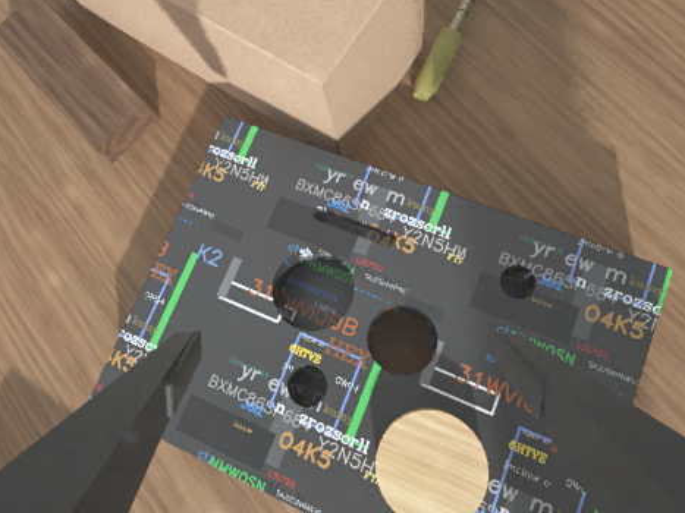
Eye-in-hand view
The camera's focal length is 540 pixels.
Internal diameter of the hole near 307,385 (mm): 16
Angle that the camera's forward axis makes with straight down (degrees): 13
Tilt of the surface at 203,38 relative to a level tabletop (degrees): 90
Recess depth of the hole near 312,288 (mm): 23
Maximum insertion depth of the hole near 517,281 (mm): 23
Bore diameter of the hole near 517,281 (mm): 14
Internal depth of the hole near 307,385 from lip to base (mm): 24
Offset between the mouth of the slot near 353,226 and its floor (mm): 9
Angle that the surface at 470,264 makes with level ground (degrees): 0
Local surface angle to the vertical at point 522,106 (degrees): 90
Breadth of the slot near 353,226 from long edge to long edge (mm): 6
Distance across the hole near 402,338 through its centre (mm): 28
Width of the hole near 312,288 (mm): 34
